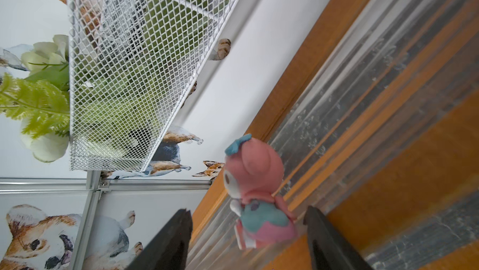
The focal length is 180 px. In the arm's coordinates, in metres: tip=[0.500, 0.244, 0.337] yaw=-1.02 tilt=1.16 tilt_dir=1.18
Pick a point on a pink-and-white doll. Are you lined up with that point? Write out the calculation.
Pink-and-white doll: at (258, 194)
Where the gripper would land if it went straight down: (250, 217)
Offset right in the picture: about 0.008 m
Offset up in the picture: about 0.011 m
Picture right, in the arm's axes = (cos(yaw), sin(yaw)) = (cos(-1.02), sin(-1.02)) = (0.523, -0.852)
Picture up, in the arm's axes = (-sin(yaw), cos(yaw)) = (0.852, 0.523)
Move = offset right * picture right + offset up * picture up = 0.008 * (0.523, -0.852) + 0.011 * (0.852, 0.523) = (0.014, -0.001) m
New position = tip + move = (0.500, 0.244) + (0.014, -0.001) = (0.514, 0.243) m
Length of the move = sqrt(0.014^2 + (-0.001)^2) = 0.014 m
Lined up (within 0.02 m)? 0.014 < 0.02, so yes
